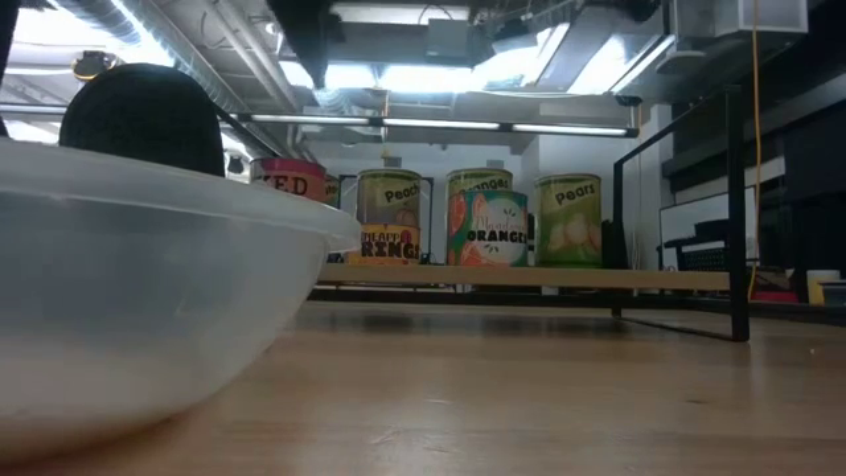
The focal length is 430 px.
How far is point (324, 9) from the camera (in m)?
0.386
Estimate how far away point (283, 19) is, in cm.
38.1
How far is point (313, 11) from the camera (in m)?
0.381
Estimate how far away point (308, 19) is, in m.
0.387
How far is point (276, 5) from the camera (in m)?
0.377
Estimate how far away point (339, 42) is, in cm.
49.5
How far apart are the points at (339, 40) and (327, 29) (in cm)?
7.8
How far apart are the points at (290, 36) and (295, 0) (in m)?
0.029
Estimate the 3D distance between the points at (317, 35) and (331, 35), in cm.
4.7
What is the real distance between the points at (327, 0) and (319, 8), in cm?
1.0
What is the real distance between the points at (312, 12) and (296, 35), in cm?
2.4
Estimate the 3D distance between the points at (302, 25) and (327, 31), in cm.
3.9
